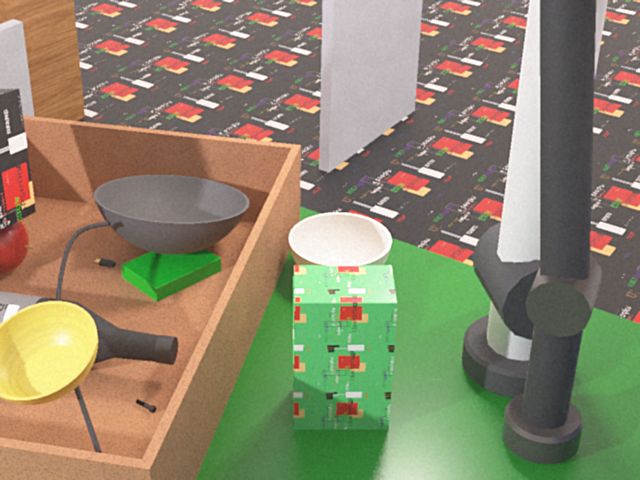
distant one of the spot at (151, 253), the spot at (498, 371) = spot at (151, 253)
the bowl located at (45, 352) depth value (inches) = 43
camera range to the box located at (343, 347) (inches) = 43
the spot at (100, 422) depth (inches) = 45
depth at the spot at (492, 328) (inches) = 47
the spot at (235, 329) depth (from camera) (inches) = 46
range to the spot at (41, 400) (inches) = 40
